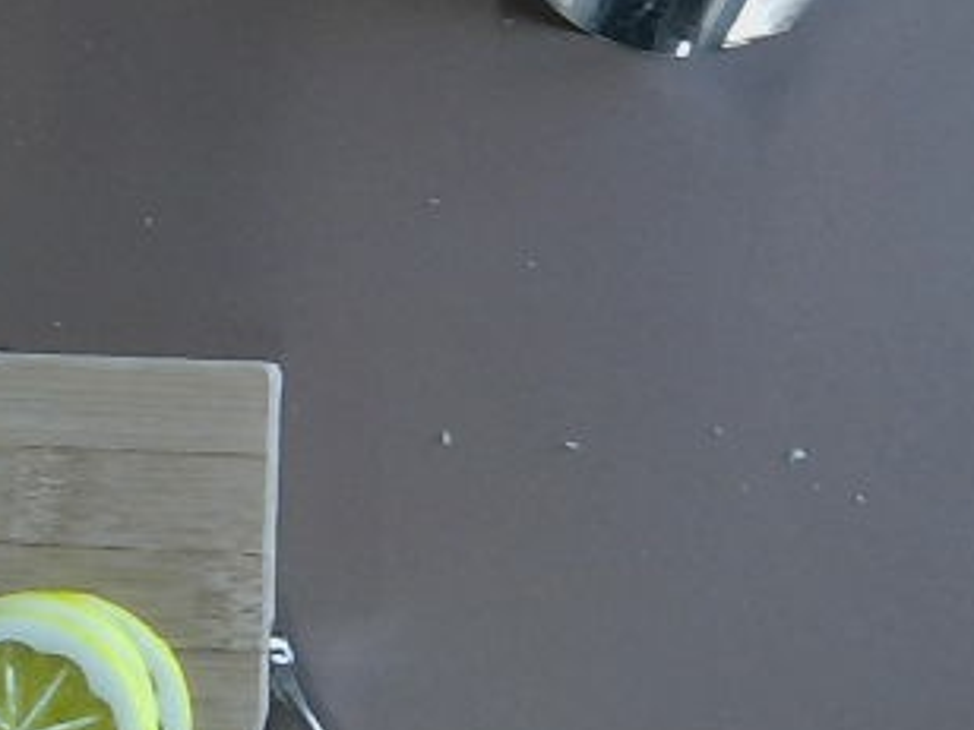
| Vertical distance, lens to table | 34.4 centimeters. |
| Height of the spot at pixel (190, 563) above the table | 1.7 centimeters. |
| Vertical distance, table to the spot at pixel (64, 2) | 0.0 centimeters. |
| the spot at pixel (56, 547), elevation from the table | 1.7 centimeters. |
